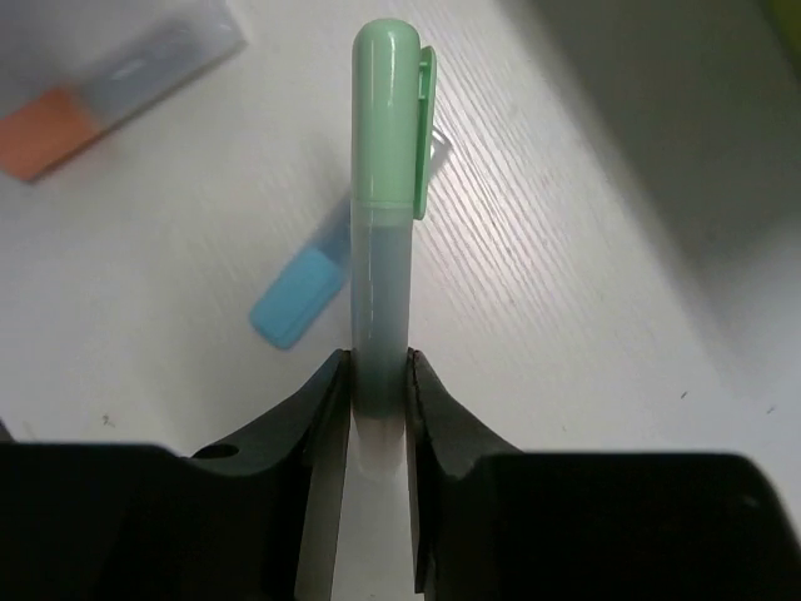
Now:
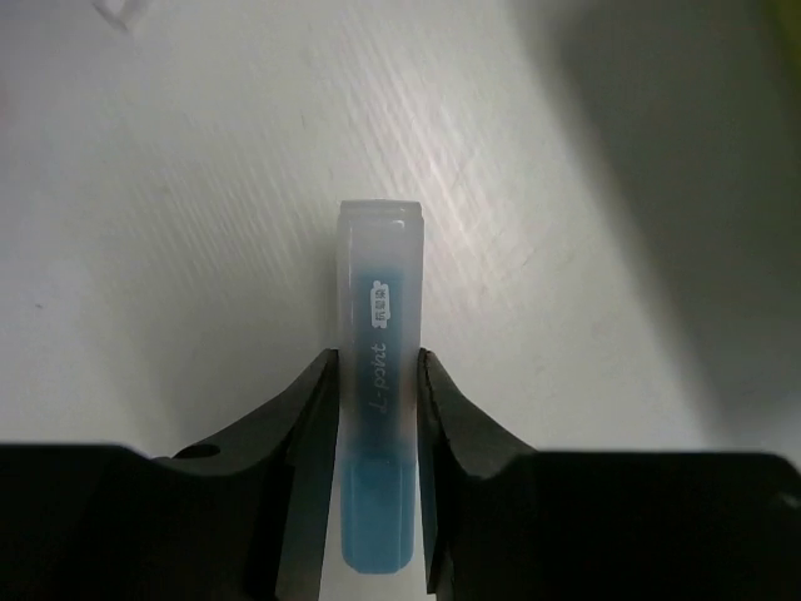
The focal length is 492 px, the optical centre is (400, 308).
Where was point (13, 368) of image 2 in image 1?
[10, 253]
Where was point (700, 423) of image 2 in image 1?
[665, 267]
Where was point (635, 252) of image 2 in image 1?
[577, 97]
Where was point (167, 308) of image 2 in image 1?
[139, 188]
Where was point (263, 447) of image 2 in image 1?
on the gripper
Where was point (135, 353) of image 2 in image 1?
[114, 232]
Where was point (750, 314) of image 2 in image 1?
[705, 152]
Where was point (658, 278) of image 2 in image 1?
[604, 122]
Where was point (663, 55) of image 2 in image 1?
out of view
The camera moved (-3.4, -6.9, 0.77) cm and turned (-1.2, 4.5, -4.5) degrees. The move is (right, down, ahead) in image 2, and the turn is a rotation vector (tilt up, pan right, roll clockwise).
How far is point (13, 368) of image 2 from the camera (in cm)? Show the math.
Match in image 1: (10, 253)
Lens distortion: small
Without the rotation = (10, 253) rotated by (1.2, -4.5, 4.5) degrees = (-52, 204)
Parallax in y = 204 - 368 = -164 px
Pixels from centre = 204 - 308 = -104 px
Depth = (focal length × move down - pixels from centre × move ahead) / parallax = (492 × (-6.9) - (-104) × 0.77) / (-164) = (-3394.8 - (-80.08)) / (-164) = -3314.72 / (-164) = 20.2 cm
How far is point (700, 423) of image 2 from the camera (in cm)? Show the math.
Match in image 1: (665, 267)
Lens distortion: small
Without the rotation = (665, 267) rotated by (1.2, -4.5, 4.5) degrees = (620, 277)
Parallax in y = 277 - 423 = -146 px
Pixels from centre = 277 - 308 = -31 px
Depth = (focal length × move down - pixels from centre × move ahead) / parallax = (492 × (-6.9) - (-31) × 0.77) / (-146) = (-3394.8 - (-23.87)) / (-146) = -3370.93 / (-146) = 23.1 cm
